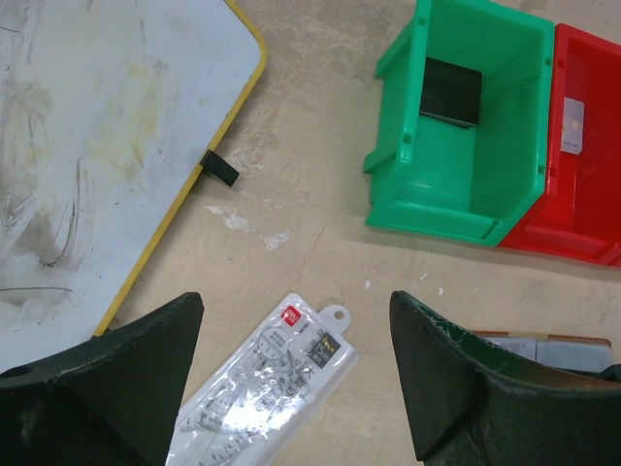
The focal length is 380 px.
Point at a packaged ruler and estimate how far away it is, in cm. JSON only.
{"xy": [267, 379], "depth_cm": 29.7}
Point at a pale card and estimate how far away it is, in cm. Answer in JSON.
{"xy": [572, 126], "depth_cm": 38.3}
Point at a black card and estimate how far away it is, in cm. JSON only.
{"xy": [451, 92], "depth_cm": 35.1}
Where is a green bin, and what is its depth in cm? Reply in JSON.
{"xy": [456, 184], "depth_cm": 35.7}
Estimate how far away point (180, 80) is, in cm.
25.6
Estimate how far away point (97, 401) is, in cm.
7.4
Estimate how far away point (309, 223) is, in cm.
32.0
